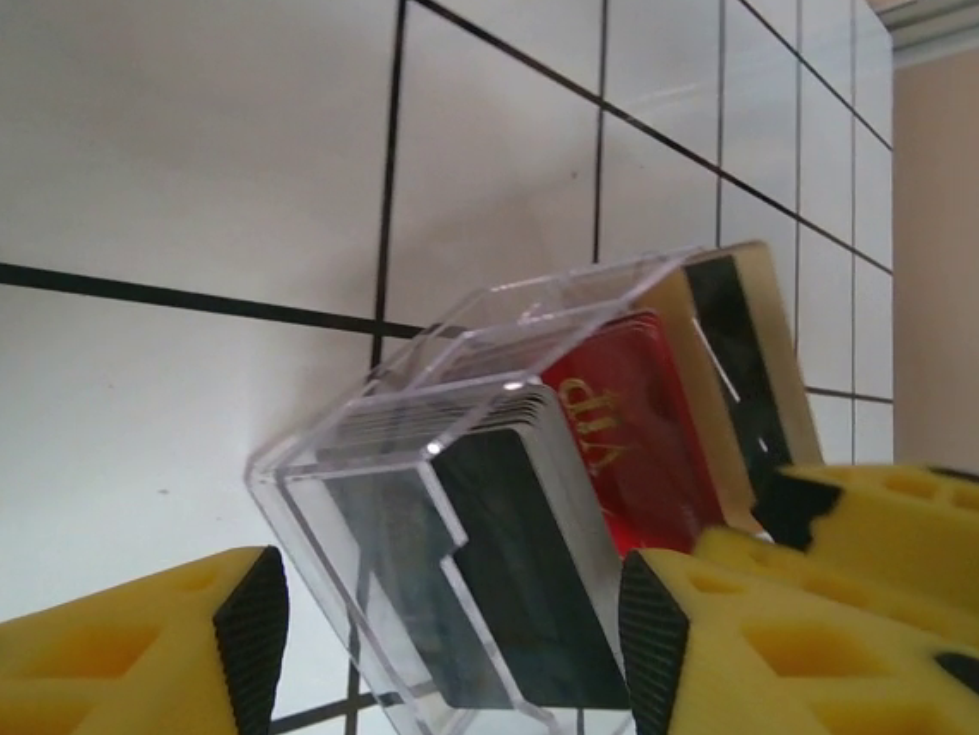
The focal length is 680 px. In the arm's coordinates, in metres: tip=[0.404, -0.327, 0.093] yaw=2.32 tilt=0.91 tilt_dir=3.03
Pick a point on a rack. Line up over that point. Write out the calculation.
Rack: pixel (411, 485)
Going straight down, the gripper lands at: (196, 505)
Error right in the image: about 0.027 m
Error up in the image: about 0.006 m
Image right, in the arm's axes = (cos(yaw), sin(yaw)) = (cos(2.32), sin(2.32)) = (-0.681, 0.732)
Image up, in the arm's axes = (-sin(yaw), cos(yaw)) = (-0.732, -0.681)
Move = error right * image right + error up * image up = 0.027 * (-0.681, 0.732) + 0.006 * (-0.732, -0.681) = (-0.023, 0.016) m
Goal = tip + move = (0.404, -0.327) + (-0.023, 0.016) = (0.381, -0.311) m
Distance to move = sqrt((-0.023)^2 + 0.016^2) = 0.028 m
Lined up to begin with (within 0.02 m)? 0.028 >= 0.02, so no
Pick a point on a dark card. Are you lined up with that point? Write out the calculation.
Dark card: pixel (526, 588)
Going straight down, the gripper lands at: (196, 505)
Error right in the image: about 0.052 m
Error up in the image: about -0.019 m
Image right, in the arm's axes = (cos(yaw), sin(yaw)) = (cos(2.32), sin(2.32)) = (-0.681, 0.732)
Image up, in the arm's axes = (-sin(yaw), cos(yaw)) = (-0.732, -0.681)
Move = error right * image right + error up * image up = 0.052 * (-0.681, 0.732) + (-0.019) * (-0.732, -0.681) = (-0.022, 0.051) m
Goal = tip + move = (0.404, -0.327) + (-0.022, 0.051) = (0.382, -0.276) m
Distance to move = sqrt((-0.022)^2 + 0.051^2) = 0.056 m
Lined up (within 0.02 m)? 0.056 >= 0.02, so no
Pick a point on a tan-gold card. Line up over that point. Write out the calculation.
Tan-gold card: pixel (747, 346)
Going straight down, the gripper lands at: (196, 505)
Error right in the image: about 0.113 m
Error up in the image: about 0.037 m
Image right, in the arm's axes = (cos(yaw), sin(yaw)) = (cos(2.32), sin(2.32)) = (-0.681, 0.732)
Image up, in the arm's axes = (-sin(yaw), cos(yaw)) = (-0.732, -0.681)
Move = error right * image right + error up * image up = 0.113 * (-0.681, 0.732) + 0.037 * (-0.732, -0.681) = (-0.104, 0.058) m
Goal = tip + move = (0.404, -0.327) + (-0.104, 0.058) = (0.300, -0.269) m
Distance to move = sqrt((-0.104)^2 + 0.058^2) = 0.119 m
Lined up to begin with (within 0.02 m)? 0.119 >= 0.02, so no
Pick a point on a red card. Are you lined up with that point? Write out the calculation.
Red card: pixel (644, 449)
Going straight down, the gripper lands at: (196, 505)
Error right in the image: about 0.089 m
Error up in the image: about 0.010 m
Image right, in the arm's axes = (cos(yaw), sin(yaw)) = (cos(2.32), sin(2.32)) = (-0.681, 0.732)
Image up, in the arm's axes = (-sin(yaw), cos(yaw)) = (-0.732, -0.681)
Move = error right * image right + error up * image up = 0.089 * (-0.681, 0.732) + 0.010 * (-0.732, -0.681) = (-0.068, 0.058) m
Goal = tip + move = (0.404, -0.327) + (-0.068, 0.058) = (0.336, -0.269) m
Distance to move = sqrt((-0.068)^2 + 0.058^2) = 0.089 m
Lined up (within 0.02 m)? 0.089 >= 0.02, so no
